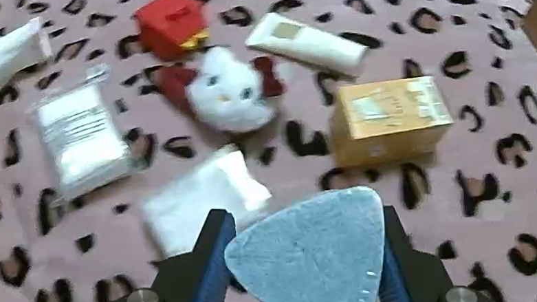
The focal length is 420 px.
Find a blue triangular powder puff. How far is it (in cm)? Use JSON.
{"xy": [307, 262], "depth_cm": 9.7}
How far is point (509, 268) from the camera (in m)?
0.278
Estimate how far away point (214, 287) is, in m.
0.092
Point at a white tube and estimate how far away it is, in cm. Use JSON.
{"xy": [307, 49], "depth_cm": 37.0}
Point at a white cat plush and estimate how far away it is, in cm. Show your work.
Pixel: (232, 93)
Edges: (209, 126), (227, 49)
Size in the image = sqrt((227 - 209)^2 + (126 - 49)^2) = 79 px
Actual size ≈ 6.2 cm
Depth = focal length * actual size / size in the image = 420 * 6.2 / 79 = 33.0 cm
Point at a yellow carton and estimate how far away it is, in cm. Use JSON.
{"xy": [390, 121], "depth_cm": 29.7}
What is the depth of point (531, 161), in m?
0.331
